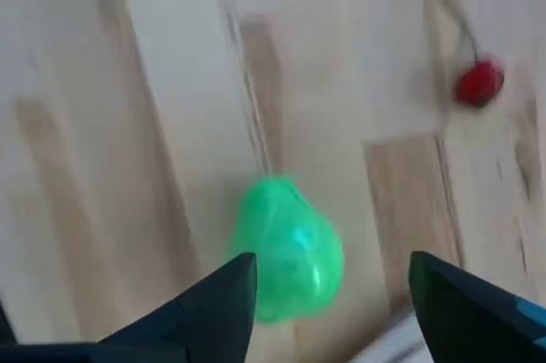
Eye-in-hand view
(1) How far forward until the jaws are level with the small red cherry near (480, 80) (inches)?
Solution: 3.2 inches or so.
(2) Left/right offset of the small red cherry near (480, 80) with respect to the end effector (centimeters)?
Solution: Maybe 7.3 centimeters right.
